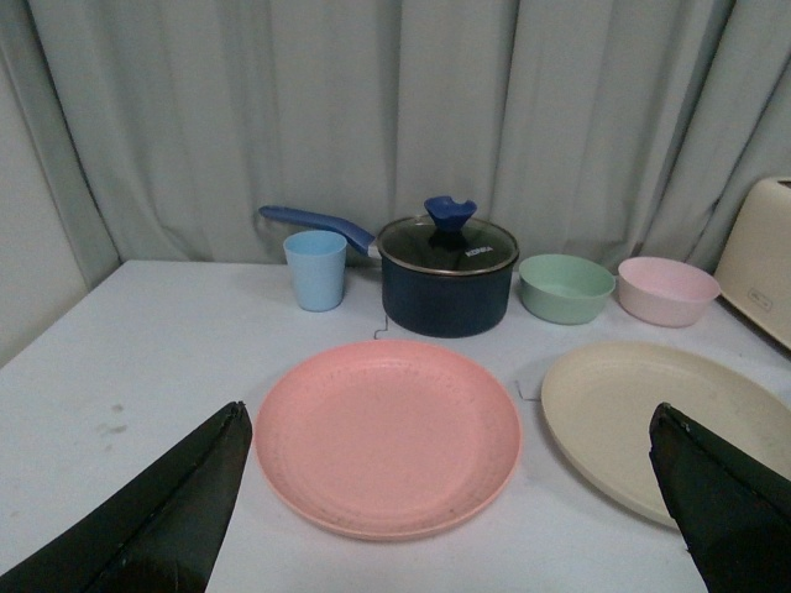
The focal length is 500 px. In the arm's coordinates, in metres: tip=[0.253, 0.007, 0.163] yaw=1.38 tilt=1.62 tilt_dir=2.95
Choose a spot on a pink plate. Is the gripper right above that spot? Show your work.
Pink plate: at (388, 439)
Spot straight below the gripper: below the picture
Offset right in the picture ≈ -0.005 m
Offset up in the picture ≈ 0.256 m
Picture right, in the arm's axes = (cos(yaw), sin(yaw)) = (cos(1.38), sin(1.38)) = (0.190, 0.982)
Picture up, in the arm's axes = (-sin(yaw), cos(yaw)) = (-0.982, 0.190)
Move = offset right · picture right + offset up · picture up = -0.005 · (0.190, 0.982) + 0.256 · (-0.982, 0.190) = (-0.252, 0.044) m
New position = tip + move = (0.253, 0.007) + (-0.252, 0.044) = (0.001, 0.051) m
Distance to move = √((-0.252)² + 0.044²) = 0.256 m
Lined up (within 0.02 m)? 0.256 ≥ 0.02, so no
